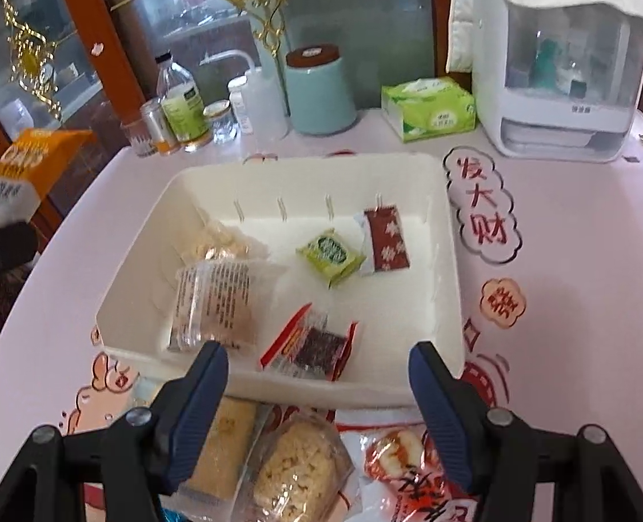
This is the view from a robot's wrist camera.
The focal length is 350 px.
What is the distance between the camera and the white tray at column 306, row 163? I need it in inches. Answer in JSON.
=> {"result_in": 14.5}
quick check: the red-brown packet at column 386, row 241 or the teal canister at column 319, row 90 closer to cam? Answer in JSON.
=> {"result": "red-brown packet"}
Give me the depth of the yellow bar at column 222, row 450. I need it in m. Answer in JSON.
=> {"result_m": 0.237}
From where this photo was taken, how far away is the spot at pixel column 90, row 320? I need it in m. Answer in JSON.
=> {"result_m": 0.392}
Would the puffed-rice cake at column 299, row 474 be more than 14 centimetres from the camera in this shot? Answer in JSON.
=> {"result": true}
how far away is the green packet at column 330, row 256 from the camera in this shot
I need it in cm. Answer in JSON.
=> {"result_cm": 36.6}
